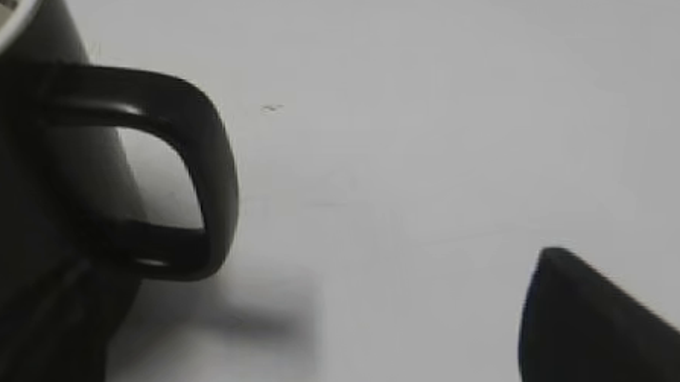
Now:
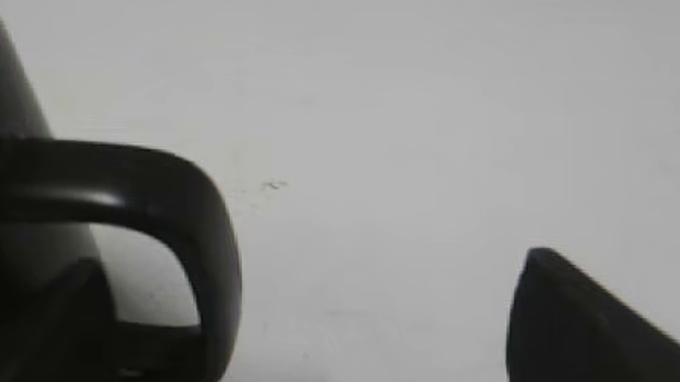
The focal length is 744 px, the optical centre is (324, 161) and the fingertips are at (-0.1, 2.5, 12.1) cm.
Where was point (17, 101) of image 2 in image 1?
[63, 35]
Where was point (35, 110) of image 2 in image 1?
[77, 42]
